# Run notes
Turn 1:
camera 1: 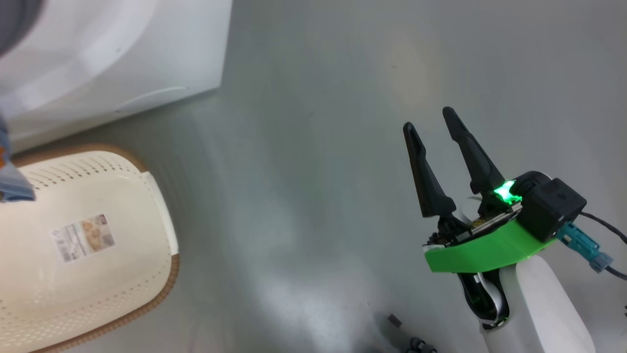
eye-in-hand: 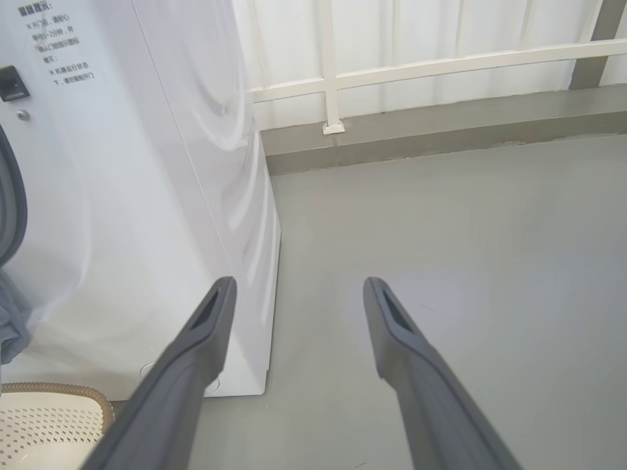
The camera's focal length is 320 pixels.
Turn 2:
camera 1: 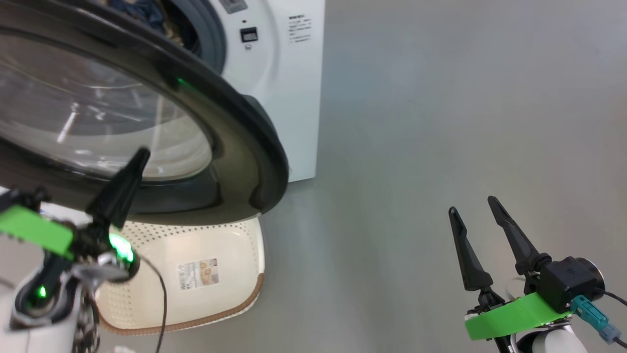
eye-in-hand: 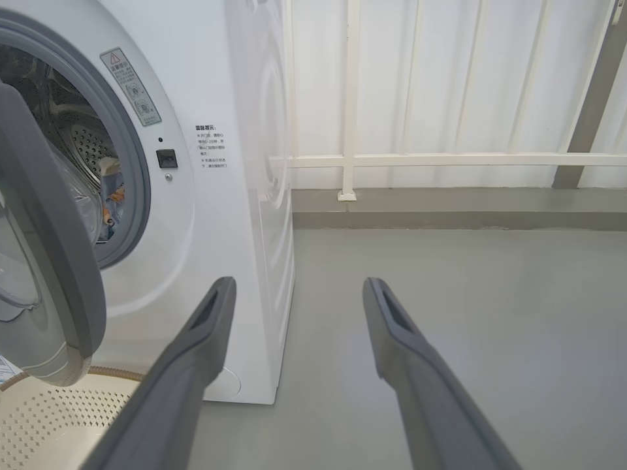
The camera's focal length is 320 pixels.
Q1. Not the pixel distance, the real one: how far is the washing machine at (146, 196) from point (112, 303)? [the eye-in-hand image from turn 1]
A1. Roughly 144 millimetres.

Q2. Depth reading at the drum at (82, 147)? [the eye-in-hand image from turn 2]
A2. Roughly 616 millimetres.

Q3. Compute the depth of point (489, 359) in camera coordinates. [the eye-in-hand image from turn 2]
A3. Roughly 637 millimetres.

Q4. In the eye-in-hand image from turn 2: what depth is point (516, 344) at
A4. Roughly 666 millimetres.

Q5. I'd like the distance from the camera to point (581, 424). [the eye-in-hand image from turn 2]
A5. Roughly 516 millimetres.

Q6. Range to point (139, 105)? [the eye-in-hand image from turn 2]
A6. Roughly 316 millimetres.

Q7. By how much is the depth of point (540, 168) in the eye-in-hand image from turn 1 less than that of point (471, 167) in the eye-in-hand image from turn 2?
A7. 357 millimetres.

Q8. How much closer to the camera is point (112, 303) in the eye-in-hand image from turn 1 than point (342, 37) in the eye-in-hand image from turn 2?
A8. 616 millimetres.

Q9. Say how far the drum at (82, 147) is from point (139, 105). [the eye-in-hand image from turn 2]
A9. Roughly 426 millimetres.

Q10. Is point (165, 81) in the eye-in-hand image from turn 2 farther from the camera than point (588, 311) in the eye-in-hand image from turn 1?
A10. No.

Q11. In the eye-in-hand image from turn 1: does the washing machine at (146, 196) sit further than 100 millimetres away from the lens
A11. Yes.

